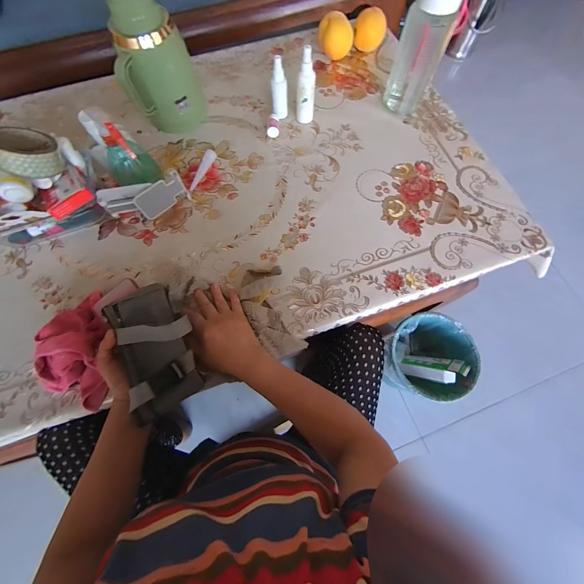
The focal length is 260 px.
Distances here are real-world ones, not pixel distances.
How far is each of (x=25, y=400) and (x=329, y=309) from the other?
52.2 cm

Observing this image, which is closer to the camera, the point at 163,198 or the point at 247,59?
the point at 163,198

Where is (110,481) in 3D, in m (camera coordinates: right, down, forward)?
(-0.252, 0.263, 0.366)

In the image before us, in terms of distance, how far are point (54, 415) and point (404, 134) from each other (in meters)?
0.862

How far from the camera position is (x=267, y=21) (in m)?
1.131

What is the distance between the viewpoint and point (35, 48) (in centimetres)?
102.0

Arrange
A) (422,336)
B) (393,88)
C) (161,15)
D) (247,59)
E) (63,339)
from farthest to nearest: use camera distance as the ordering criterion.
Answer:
(422,336) > (247,59) > (393,88) > (161,15) > (63,339)

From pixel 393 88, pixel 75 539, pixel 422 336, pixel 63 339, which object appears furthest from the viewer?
pixel 422 336

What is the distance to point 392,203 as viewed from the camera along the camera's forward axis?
0.546m

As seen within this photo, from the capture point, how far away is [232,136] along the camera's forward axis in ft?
2.016

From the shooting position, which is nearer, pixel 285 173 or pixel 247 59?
pixel 285 173

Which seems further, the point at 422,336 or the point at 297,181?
the point at 422,336

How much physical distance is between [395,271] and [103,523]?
58.0 cm

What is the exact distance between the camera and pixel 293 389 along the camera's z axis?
396 mm

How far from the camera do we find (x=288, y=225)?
0.531 m

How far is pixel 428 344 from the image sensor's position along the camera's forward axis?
845 millimetres

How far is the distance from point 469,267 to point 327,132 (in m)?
0.424

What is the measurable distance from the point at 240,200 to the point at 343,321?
0.327 m

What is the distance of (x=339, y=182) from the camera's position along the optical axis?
56.4cm

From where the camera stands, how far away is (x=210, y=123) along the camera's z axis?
24.78 inches

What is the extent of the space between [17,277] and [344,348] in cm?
64.0

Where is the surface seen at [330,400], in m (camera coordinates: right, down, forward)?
(0.054, 0.154, 0.374)

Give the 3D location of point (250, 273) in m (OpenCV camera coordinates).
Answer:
(-0.078, -0.034, 0.489)
